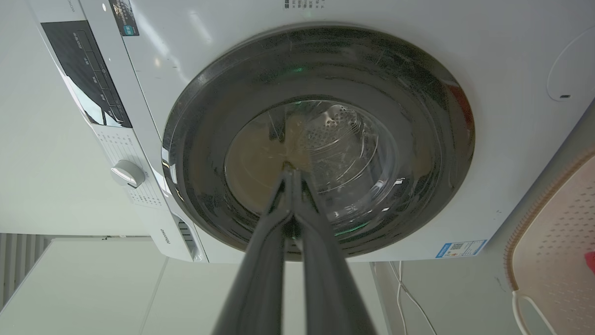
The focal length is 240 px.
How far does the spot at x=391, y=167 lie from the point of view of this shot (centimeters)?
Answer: The camera is 45cm from the spot at x=391, y=167.
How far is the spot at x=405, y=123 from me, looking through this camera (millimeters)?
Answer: Maybe 358mm.
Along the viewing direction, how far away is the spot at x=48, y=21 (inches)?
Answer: Its depth is about 12in.
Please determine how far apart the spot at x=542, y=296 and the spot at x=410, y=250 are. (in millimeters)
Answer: Just about 262mm.
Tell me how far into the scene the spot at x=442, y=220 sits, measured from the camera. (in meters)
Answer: Roughly 0.55m.
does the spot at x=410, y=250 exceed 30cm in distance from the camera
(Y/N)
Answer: Y
